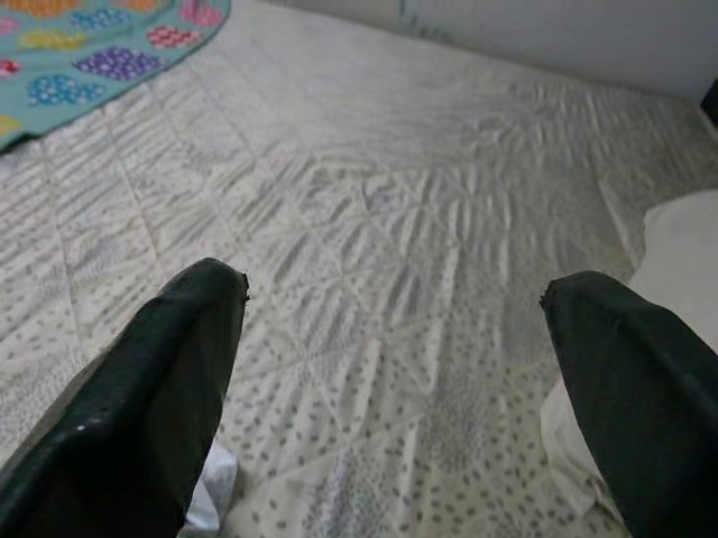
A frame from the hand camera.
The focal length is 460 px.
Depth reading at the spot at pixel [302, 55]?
The depth is 103.7 centimetres.
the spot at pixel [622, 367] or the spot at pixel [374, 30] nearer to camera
The spot at pixel [622, 367] is nearer.
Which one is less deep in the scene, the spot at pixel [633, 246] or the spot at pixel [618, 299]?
Looks like the spot at pixel [618, 299].
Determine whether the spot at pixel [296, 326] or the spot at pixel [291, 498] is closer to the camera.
That's the spot at pixel [291, 498].
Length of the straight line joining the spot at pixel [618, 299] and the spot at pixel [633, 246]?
Close to 74.2 centimetres.
